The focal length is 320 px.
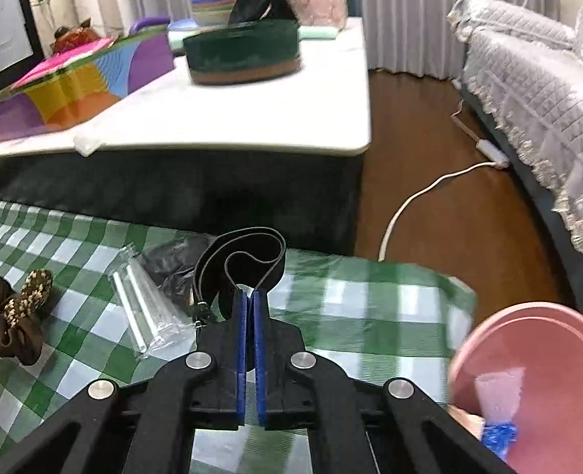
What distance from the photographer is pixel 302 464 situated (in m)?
0.145

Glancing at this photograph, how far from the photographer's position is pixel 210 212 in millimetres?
258

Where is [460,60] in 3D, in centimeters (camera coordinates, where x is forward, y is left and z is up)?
(156.8, -113.4, 109.8)

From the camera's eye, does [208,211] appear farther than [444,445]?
Yes

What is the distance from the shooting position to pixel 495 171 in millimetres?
902

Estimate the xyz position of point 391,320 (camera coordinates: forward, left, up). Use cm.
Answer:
(21.3, -7.3, -5.9)

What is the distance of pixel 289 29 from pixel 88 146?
0.811ft

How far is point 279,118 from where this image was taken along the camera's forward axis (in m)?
0.231

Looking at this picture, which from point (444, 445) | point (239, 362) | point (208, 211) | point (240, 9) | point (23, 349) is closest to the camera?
point (444, 445)

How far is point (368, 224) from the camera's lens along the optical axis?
747 mm

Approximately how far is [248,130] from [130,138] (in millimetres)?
105

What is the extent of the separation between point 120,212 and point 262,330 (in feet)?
0.851

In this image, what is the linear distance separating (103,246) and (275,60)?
0.274 m

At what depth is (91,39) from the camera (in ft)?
1.139

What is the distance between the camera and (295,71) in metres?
0.338

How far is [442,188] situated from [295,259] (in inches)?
29.76

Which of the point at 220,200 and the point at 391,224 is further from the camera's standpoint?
the point at 391,224

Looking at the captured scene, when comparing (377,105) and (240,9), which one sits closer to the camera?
(240,9)

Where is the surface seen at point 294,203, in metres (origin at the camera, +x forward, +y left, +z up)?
(0.232, -0.002, 0.025)

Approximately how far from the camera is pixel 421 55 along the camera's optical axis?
5.384 ft

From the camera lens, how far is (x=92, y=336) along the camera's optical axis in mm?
206

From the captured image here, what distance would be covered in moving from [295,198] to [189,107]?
145mm

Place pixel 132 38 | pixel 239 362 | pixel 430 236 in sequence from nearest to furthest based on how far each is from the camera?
pixel 239 362
pixel 132 38
pixel 430 236
